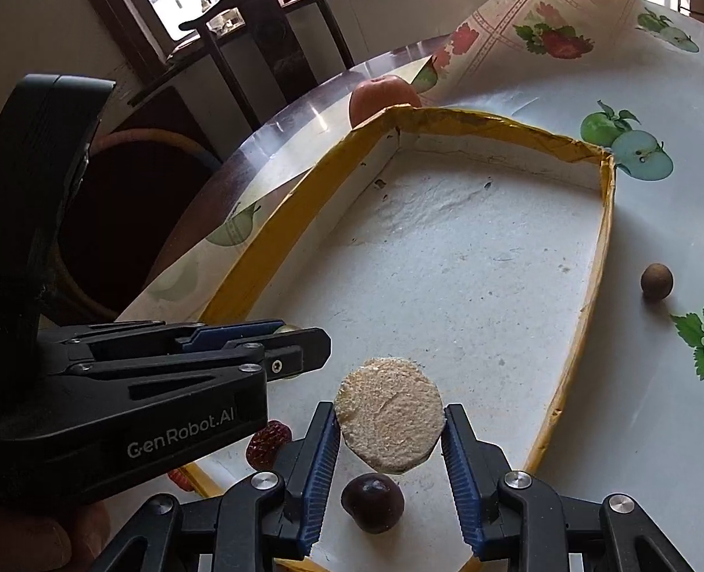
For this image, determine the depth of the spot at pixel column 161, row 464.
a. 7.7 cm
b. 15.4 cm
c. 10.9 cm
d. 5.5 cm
a.
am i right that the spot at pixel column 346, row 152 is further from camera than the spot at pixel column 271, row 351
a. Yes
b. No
a.
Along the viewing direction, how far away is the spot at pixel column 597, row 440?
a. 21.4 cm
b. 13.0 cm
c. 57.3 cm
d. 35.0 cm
b.
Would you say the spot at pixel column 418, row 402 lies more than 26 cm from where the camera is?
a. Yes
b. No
b.
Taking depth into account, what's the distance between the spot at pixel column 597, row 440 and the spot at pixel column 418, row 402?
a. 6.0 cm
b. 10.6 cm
b.
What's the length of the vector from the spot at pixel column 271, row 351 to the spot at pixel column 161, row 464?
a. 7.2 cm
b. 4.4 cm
a.
